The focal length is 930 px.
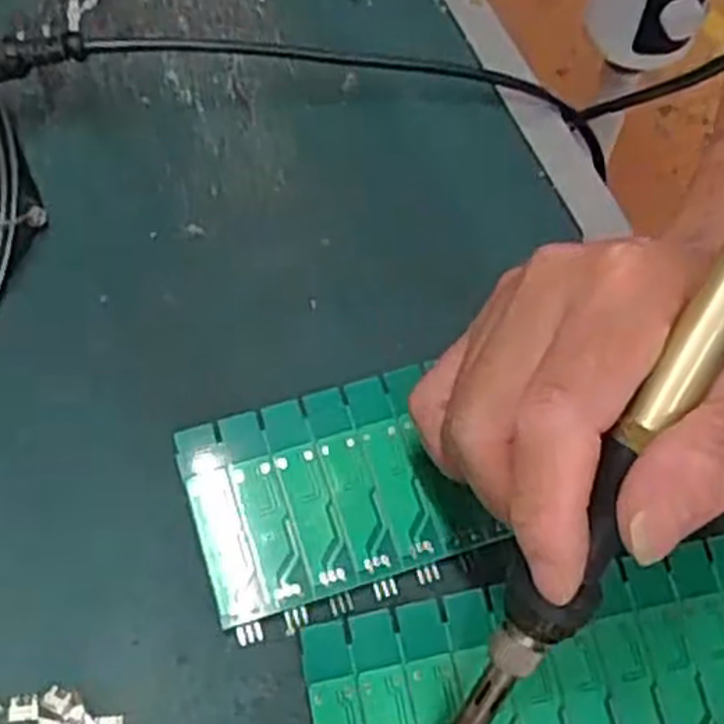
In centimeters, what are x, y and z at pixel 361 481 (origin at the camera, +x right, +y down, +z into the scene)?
(0.0, 3.7, 29.3)

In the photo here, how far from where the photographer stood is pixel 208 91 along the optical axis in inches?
15.30

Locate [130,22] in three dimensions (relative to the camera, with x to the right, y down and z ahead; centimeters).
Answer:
(-9.8, -14.5, 40.5)

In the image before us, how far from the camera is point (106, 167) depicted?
1.206ft

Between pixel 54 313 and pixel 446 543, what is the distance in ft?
0.52

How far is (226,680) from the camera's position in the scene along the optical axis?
26.9 cm

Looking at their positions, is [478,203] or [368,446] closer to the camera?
[368,446]

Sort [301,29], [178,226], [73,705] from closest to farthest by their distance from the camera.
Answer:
1. [73,705]
2. [178,226]
3. [301,29]

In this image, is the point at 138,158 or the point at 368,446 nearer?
the point at 368,446

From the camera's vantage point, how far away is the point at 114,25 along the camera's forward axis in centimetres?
40.4

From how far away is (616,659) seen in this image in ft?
0.87

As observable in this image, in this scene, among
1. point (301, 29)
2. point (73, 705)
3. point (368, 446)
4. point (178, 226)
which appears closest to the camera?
point (73, 705)

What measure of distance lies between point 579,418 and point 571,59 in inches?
54.37

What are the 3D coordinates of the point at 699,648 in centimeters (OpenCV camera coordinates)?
(9.9, 8.4, 26.8)

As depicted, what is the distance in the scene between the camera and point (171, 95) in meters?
0.39

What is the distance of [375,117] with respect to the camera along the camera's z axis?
1.264 feet

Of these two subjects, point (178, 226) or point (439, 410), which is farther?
point (178, 226)

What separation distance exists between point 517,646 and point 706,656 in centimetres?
7.5

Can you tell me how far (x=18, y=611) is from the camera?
28.0cm

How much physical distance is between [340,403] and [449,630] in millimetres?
80

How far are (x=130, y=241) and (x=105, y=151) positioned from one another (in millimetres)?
48

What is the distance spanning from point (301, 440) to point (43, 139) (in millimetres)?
170

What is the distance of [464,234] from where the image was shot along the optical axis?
0.36m
